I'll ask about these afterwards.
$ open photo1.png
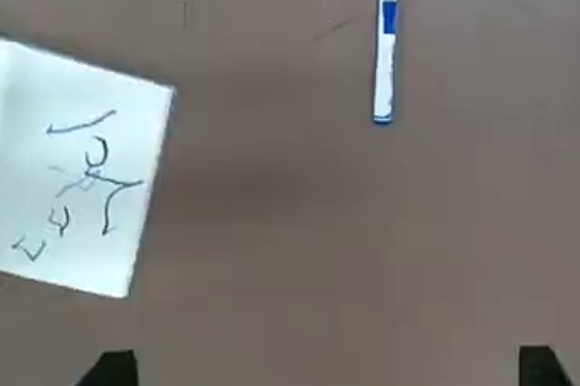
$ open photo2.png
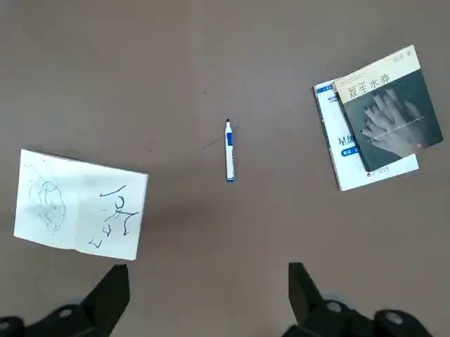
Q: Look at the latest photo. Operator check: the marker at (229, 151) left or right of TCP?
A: right
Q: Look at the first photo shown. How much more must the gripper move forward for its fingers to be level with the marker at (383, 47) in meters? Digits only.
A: 0.410
